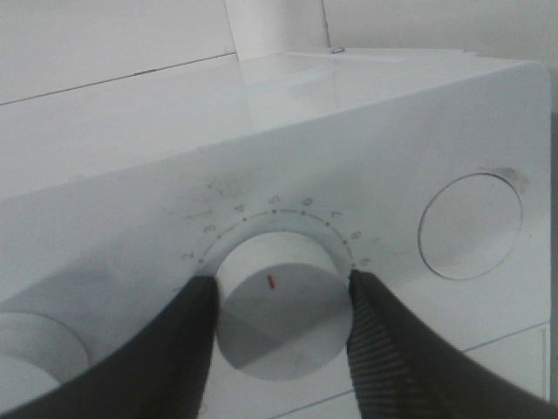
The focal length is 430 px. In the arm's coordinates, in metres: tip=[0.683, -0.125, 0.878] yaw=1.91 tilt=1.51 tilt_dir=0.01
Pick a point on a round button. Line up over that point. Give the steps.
Round button: at (471, 225)
Going straight down, the gripper lands at: (280, 305)
Gap right in the picture: about -0.010 m, after correcting for the viewing angle (in raw pixels, the point is right of the landing spot)
Gap up in the picture: about -0.011 m, after correcting for the viewing angle (in raw pixels, the point is above the landing spot)
Picture right, in the arm's axes = (cos(yaw), sin(yaw)) = (cos(1.91), sin(1.91)) = (-0.333, 0.943)
Picture up, in the arm's axes = (-sin(yaw), cos(yaw)) = (-0.943, -0.333)
Move = gap right * picture right + gap up * picture up = -0.010 * (-0.333, 0.943) + (-0.011) * (-0.943, -0.333) = (0.014, -0.006) m
New position = tip + move = (0.683, -0.125) + (0.014, -0.006) = (0.697, -0.131) m
Length of the move = sqrt(0.014^2 + (-0.006)^2) = 0.015 m
Lined up already (within 0.02 m)? 0.015 < 0.02, so yes
